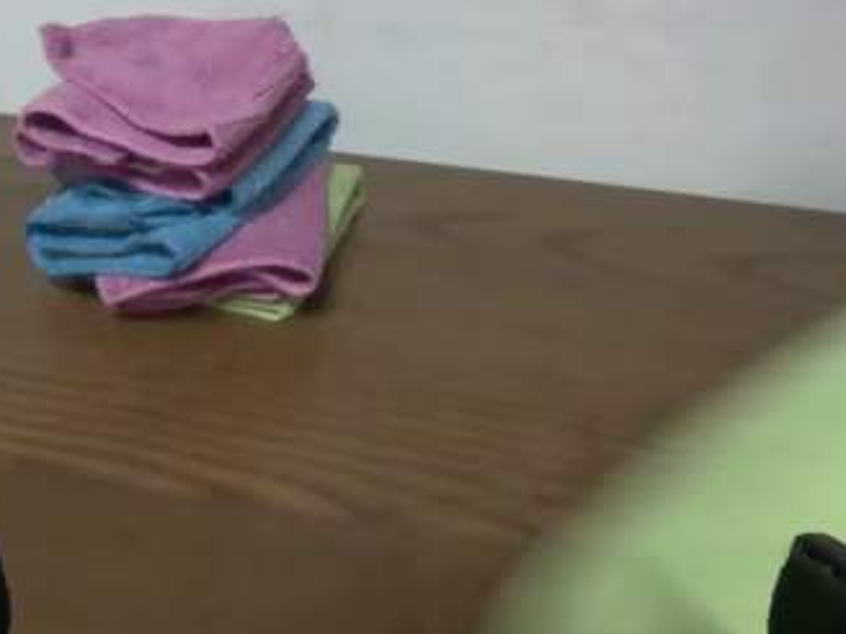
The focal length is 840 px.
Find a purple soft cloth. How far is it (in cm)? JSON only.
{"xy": [264, 264], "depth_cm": 40.8}
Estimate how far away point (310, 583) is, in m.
0.298
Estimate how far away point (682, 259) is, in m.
0.524
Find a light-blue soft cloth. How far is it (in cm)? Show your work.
Pixel: (122, 230)
Edges: (35, 259), (315, 163)
Apparent span = sqrt((315 - 35)**2 + (259 - 163)**2) = 296 px
Physical span ~ 15.6 cm
Depth = focal length * physical span / apparent span = 840 * 15.6 / 296 = 44.3 cm
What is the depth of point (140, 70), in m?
0.417
